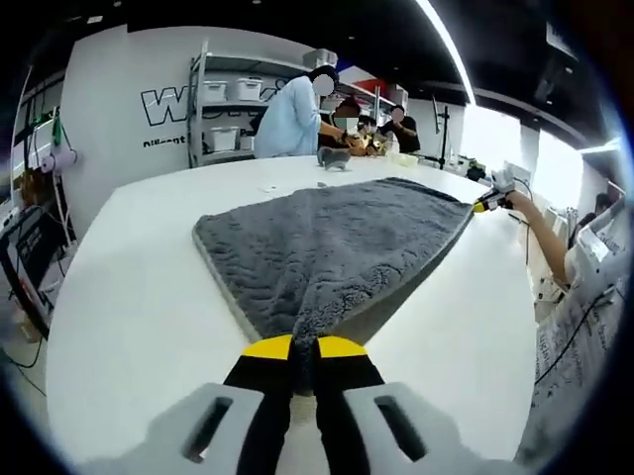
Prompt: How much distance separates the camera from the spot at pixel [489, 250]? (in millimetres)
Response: 291 mm

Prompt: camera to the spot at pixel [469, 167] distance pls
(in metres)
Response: 2.633 m

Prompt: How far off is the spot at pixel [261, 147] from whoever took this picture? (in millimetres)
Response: 1299 mm

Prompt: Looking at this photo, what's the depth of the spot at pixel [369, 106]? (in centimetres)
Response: 345.7 cm

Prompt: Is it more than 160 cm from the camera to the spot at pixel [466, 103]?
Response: yep

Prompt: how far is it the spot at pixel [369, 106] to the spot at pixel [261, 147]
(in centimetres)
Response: 334.5 cm

